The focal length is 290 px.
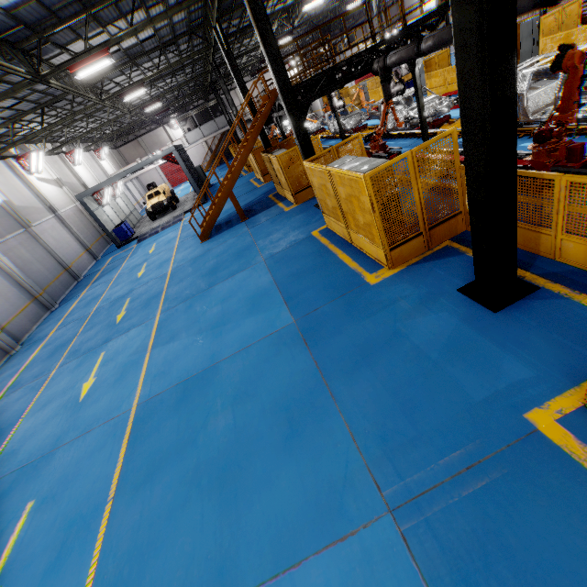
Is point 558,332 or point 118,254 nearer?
point 558,332

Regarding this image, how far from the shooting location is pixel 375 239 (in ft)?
21.9

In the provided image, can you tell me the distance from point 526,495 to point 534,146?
7563 mm

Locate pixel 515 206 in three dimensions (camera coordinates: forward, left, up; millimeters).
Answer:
(4094, -3102, 1209)

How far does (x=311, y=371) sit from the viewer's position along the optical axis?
5305mm

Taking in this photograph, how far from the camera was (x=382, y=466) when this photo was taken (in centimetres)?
363

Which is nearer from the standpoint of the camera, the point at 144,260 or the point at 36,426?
the point at 36,426

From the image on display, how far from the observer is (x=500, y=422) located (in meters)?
3.49

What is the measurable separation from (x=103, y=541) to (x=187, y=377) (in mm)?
2929

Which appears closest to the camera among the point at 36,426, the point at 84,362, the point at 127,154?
the point at 36,426

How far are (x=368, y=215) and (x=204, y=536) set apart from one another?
616 cm

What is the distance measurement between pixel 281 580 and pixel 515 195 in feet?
18.1

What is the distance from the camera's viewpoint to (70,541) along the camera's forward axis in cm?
456

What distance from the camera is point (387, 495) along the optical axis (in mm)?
3371

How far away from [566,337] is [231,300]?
729 cm

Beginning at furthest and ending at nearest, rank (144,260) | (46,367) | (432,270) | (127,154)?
(127,154) → (144,260) → (46,367) → (432,270)

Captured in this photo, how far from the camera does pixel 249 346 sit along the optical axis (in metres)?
6.62

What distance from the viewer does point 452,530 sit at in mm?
2928

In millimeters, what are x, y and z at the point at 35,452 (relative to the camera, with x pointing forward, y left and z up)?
(6719, 5910, -3643)

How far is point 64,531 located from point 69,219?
24.2 m

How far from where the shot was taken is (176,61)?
17.5m

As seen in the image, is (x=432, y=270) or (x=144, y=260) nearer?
(x=432, y=270)

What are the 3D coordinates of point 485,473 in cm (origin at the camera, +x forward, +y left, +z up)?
(317, -208, -195)
